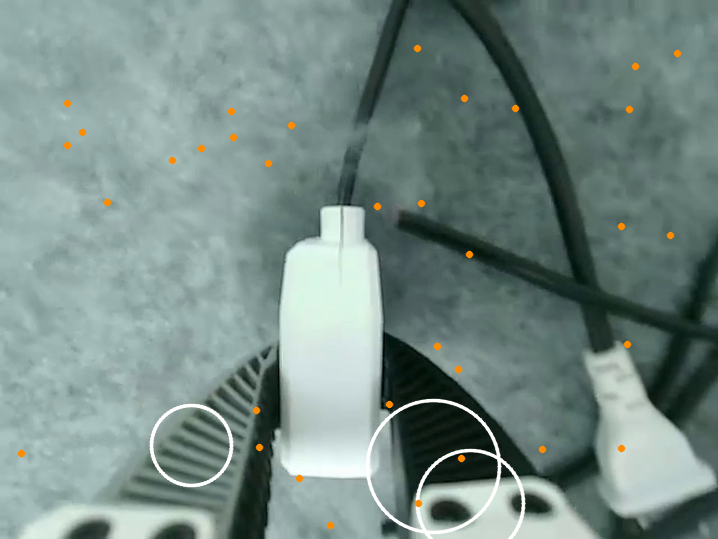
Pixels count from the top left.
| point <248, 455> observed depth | 84 mm |
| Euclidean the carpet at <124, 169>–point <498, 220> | 91 mm |
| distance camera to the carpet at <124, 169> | 122 mm |
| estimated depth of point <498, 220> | 123 mm |
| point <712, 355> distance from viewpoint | 127 mm |
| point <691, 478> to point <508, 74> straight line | 104 mm |
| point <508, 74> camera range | 113 mm |
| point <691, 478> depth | 121 mm |
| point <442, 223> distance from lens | 123 mm |
